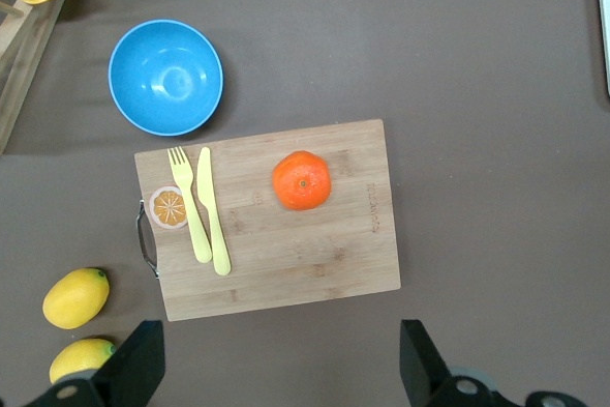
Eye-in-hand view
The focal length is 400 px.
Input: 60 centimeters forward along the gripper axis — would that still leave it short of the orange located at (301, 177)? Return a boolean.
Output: false
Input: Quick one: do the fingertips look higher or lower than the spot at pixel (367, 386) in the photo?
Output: higher
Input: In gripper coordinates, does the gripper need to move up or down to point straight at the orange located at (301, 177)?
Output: up
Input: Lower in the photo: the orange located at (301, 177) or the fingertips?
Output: the fingertips
